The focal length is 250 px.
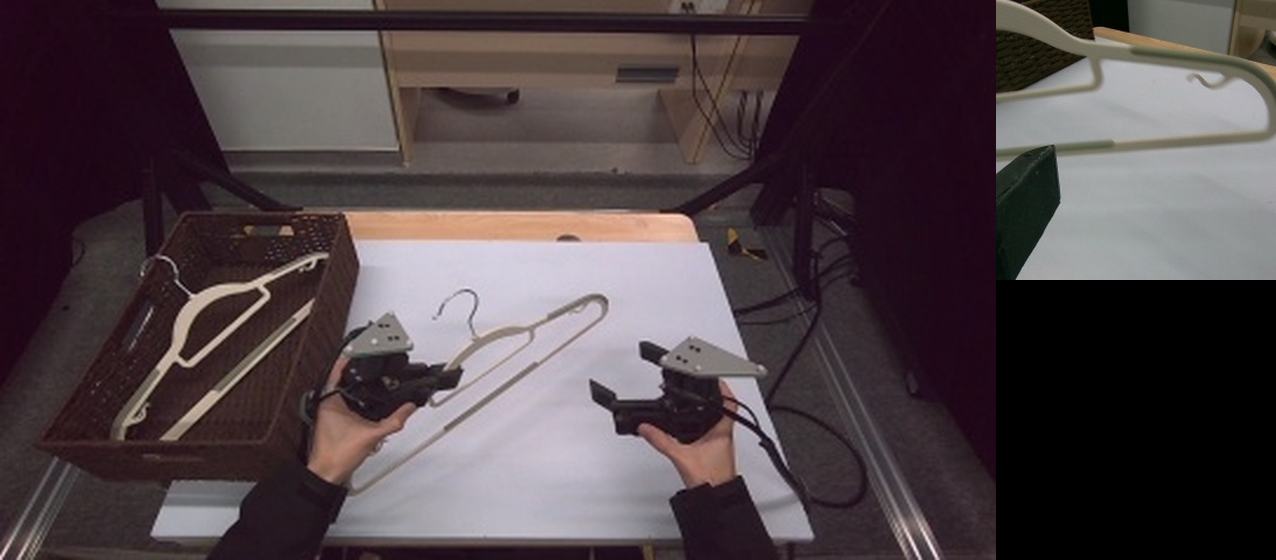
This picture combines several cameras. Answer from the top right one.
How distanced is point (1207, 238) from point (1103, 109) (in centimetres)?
23.5

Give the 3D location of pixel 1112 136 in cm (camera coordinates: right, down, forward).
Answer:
(-3.1, -0.5, 33.1)

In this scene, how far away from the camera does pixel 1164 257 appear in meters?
0.209

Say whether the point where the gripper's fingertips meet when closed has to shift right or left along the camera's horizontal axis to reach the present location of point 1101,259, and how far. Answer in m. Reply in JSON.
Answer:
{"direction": "left", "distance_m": 0.042}

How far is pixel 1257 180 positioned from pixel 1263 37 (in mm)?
1940

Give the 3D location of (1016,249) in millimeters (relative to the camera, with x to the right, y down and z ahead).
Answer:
(-32, 29, 68)

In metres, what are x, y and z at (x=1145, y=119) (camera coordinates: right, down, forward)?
(0.014, -0.028, 0.349)

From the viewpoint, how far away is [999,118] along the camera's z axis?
1.262ft

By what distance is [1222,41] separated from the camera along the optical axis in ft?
4.715

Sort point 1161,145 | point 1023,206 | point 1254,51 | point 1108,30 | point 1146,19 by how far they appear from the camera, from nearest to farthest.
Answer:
point 1023,206, point 1161,145, point 1108,30, point 1146,19, point 1254,51

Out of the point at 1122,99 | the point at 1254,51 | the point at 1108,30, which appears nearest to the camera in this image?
the point at 1122,99

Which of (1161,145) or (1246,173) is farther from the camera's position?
(1161,145)

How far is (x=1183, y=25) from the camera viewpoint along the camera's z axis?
1516 mm

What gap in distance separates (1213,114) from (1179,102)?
0.056m

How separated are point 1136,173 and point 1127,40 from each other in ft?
1.387

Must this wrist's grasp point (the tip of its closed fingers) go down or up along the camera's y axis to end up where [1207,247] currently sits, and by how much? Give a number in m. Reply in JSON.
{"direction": "down", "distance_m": 0.084}

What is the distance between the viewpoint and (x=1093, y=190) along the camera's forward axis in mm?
268

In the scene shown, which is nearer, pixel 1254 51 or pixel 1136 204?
pixel 1136 204

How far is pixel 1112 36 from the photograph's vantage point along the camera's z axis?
0.625 m

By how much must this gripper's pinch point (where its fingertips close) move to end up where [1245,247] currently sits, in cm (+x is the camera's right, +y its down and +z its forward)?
(7.8, 8.4, 9.5)

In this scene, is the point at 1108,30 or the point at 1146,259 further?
the point at 1108,30

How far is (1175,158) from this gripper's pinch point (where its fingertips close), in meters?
0.182

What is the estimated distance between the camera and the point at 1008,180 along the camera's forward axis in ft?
0.230

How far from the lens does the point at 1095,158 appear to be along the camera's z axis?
0.303 meters

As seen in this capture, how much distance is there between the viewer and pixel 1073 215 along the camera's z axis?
0.812ft

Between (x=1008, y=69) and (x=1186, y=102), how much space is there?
286 millimetres

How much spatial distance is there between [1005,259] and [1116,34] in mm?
643
